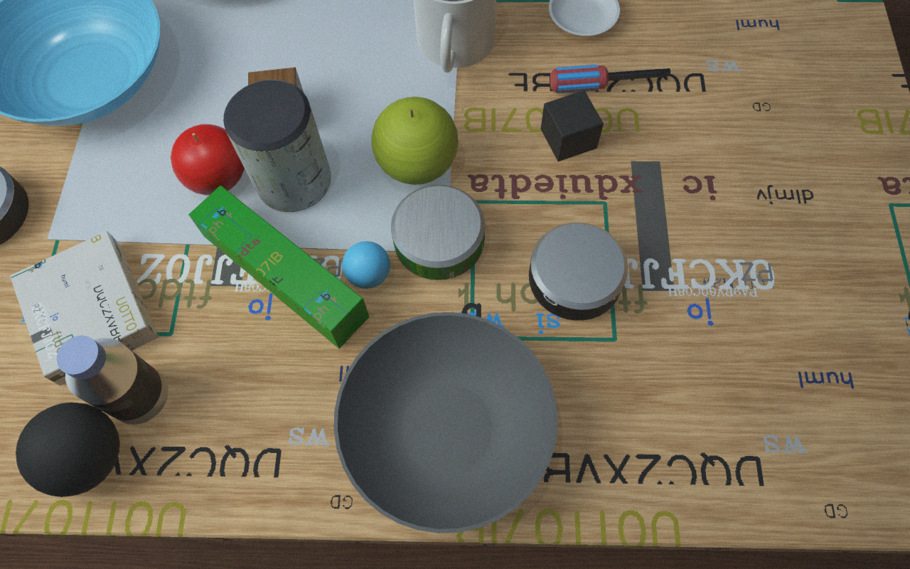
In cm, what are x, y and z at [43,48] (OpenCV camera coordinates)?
(-43.9, -25.2, 78.6)

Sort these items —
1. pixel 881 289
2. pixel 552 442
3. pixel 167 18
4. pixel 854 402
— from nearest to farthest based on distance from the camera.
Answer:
pixel 552 442 → pixel 854 402 → pixel 881 289 → pixel 167 18

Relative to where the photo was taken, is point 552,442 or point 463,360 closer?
point 552,442

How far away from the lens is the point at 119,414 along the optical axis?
0.598 m

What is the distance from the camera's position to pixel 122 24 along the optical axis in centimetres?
79.1

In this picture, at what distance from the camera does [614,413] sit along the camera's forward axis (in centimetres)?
62.5

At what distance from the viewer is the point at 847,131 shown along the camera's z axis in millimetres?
737

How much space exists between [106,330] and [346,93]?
1.083 feet

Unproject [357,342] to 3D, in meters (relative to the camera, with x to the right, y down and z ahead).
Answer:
(-0.087, 0.051, 0.656)

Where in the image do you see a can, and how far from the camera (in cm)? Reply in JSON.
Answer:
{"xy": [438, 232], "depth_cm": 65.9}

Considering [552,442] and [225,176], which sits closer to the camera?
[552,442]

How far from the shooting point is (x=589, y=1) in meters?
0.809

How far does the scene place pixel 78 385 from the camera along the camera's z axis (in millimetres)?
553

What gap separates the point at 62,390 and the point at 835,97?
792 mm

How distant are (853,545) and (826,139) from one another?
38.5 centimetres

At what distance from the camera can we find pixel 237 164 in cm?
69.0

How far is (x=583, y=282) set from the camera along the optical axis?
637 millimetres

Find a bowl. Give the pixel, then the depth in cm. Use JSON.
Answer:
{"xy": [74, 57], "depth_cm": 78.9}
